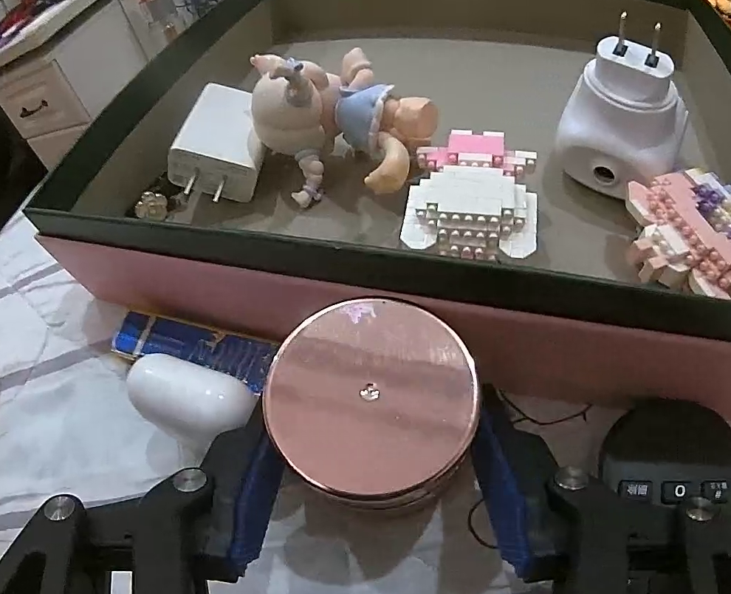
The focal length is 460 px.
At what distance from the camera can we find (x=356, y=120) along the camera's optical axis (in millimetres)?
160

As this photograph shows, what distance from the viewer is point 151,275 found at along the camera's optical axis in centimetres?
14.0

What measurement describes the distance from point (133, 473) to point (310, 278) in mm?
100

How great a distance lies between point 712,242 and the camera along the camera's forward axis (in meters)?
0.112

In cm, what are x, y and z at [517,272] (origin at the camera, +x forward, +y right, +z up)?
(8.9, 3.1, 0.5)

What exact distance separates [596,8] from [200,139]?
23.7 cm

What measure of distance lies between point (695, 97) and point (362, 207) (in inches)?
7.77

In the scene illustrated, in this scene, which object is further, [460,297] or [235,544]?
[460,297]

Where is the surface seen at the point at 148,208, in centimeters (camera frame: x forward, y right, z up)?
(19.4, -10.2, 4.0)

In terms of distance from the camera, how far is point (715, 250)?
0.364 feet

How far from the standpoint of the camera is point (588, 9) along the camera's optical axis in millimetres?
212

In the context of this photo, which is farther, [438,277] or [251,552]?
[438,277]

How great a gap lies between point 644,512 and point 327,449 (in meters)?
0.065

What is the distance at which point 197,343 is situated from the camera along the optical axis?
150mm

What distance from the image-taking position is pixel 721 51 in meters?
0.147

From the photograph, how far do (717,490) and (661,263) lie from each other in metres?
0.070

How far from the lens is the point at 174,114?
0.214 metres

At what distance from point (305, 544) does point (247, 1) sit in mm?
297

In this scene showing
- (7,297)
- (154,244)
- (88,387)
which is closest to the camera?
(154,244)

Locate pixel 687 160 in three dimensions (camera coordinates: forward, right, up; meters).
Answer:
(0.167, 0.150, 0.062)

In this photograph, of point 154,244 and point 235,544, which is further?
point 154,244

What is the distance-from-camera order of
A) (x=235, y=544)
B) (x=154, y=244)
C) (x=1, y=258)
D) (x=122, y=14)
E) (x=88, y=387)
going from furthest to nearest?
(x=122, y=14) → (x=1, y=258) → (x=88, y=387) → (x=154, y=244) → (x=235, y=544)

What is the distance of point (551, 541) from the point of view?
67 millimetres
